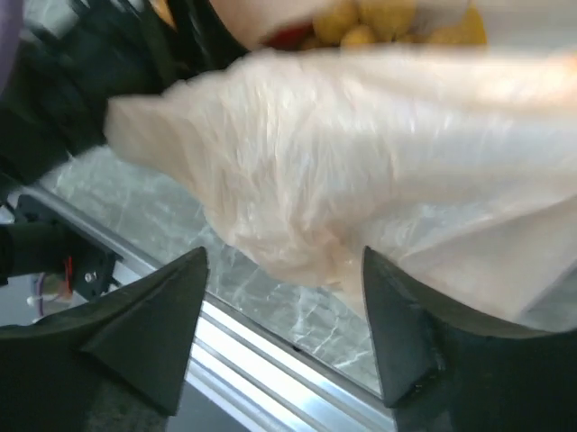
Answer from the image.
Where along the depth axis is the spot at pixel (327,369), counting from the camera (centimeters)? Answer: 29.9 cm, roughly.
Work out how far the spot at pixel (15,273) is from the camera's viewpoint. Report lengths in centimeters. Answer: The camera is 37.9 cm from the spot at pixel (15,273).
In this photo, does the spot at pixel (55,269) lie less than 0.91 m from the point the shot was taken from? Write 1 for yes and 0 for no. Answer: 1
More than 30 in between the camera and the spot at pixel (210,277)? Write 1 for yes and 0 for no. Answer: 0
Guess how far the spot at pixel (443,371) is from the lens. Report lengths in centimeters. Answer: Its depth is about 6.7 cm.
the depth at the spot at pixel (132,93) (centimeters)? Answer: Roughly 18.4 cm from the viewpoint.
